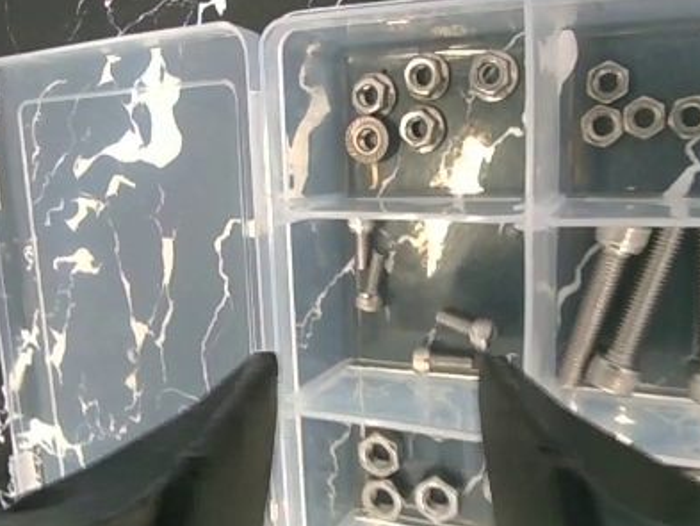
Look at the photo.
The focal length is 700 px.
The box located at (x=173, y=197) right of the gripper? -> Nope.
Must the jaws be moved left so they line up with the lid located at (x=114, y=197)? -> Yep.
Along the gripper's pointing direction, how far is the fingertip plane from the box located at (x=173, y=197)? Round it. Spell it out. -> Nine centimetres.
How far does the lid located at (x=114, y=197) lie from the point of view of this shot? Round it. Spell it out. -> Twenty-four centimetres.
